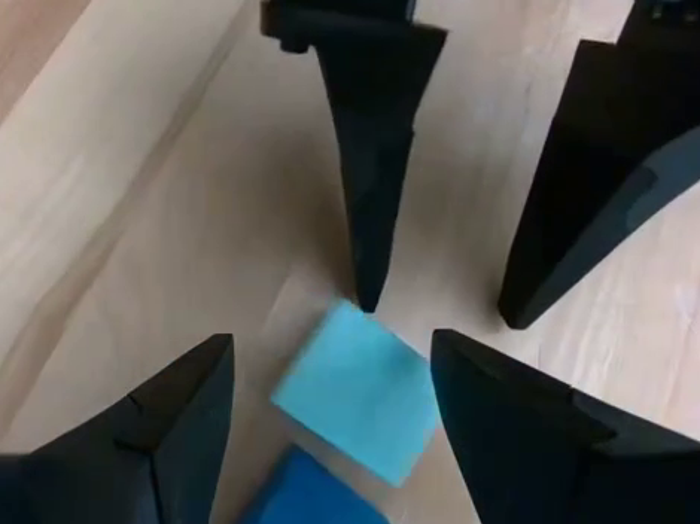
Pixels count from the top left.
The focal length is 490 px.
The separation between the fingertips and the small blue block seen at column 307, row 505 measures three centimetres.
In the wrist camera image, pointing straight at the pale teal block seen at column 355, row 392 requires the gripper to move down.
In camera coordinates, the pale teal block seen at column 355, row 392 has a depth of twelve centimetres.
